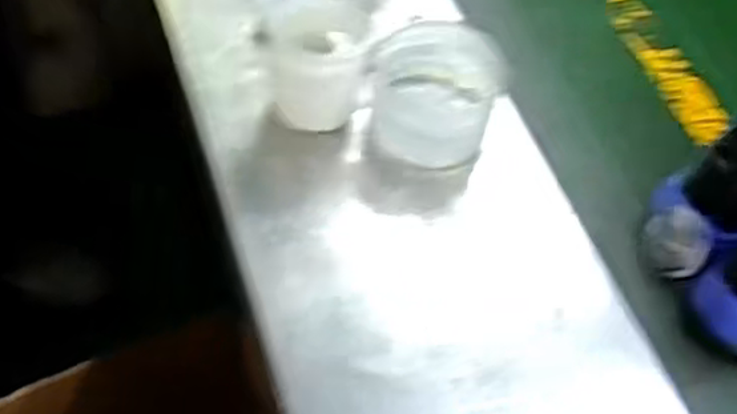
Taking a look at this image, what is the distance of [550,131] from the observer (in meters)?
0.764

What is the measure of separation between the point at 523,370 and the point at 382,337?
91 millimetres

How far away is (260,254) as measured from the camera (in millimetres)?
566

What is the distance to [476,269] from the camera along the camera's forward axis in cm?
60.1

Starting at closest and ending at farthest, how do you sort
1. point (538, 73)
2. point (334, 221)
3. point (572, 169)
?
point (334, 221) < point (572, 169) < point (538, 73)

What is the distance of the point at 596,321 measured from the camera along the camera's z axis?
578 mm

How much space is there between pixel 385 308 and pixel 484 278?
0.076 meters

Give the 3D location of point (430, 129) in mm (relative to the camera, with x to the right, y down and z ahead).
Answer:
(45, -55, 638)

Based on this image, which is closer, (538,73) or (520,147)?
(520,147)

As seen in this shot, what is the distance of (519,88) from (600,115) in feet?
0.254

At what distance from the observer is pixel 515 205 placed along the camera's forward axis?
648mm

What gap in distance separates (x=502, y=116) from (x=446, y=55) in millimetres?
69

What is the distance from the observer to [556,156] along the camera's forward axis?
0.744 meters

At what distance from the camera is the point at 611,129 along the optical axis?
0.755 meters

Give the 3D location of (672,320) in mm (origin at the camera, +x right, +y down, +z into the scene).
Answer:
(216, 80, 620)

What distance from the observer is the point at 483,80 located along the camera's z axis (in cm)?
66.6

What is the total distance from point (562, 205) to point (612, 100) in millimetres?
169

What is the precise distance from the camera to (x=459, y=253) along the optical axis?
609mm

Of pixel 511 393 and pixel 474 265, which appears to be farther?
pixel 474 265

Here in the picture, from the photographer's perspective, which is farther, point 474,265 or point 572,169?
point 572,169

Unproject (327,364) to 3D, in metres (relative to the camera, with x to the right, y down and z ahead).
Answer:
(-0.024, 0.095, 0.530)

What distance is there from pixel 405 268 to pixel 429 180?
0.286ft

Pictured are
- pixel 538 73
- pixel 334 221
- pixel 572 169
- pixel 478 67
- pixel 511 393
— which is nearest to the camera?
pixel 511 393
